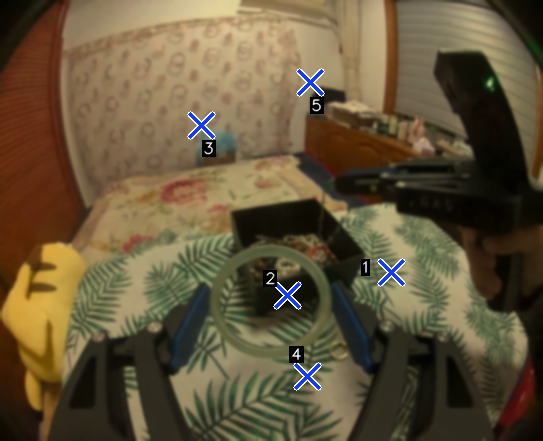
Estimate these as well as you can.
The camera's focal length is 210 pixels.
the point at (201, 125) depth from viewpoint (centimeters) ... 177.5
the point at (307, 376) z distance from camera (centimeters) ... 15.2
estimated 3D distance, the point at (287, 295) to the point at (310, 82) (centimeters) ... 233.0
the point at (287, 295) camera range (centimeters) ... 20.4
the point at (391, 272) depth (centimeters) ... 26.2
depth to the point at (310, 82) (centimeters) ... 187.6
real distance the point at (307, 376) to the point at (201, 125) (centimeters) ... 205.3
